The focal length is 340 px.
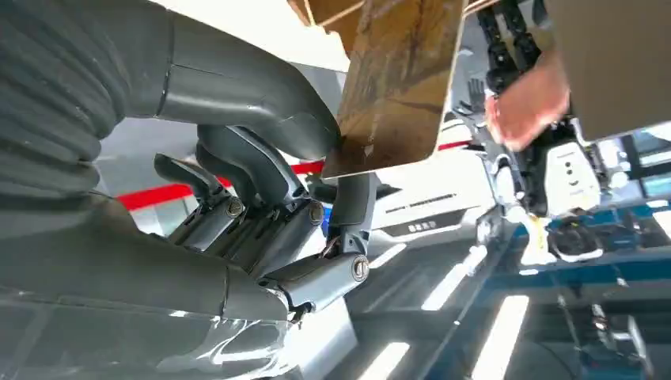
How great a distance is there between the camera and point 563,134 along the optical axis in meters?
1.878

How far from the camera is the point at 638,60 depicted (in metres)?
0.230

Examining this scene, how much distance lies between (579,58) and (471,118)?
1.868 m

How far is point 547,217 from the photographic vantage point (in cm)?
186.8

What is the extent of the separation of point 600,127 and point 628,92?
2.7cm

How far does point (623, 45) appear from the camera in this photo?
0.777 feet

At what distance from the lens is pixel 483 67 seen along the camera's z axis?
11.832 ft

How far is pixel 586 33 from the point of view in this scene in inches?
10.05

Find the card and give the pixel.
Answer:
(396, 88)

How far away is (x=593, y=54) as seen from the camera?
25.1 cm

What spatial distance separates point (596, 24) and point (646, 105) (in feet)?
0.236

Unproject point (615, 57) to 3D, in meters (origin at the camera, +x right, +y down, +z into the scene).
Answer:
(0.198, -0.096, 0.240)

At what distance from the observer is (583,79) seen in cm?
25.5

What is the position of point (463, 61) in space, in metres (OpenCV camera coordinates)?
(1.326, -1.365, 3.540)
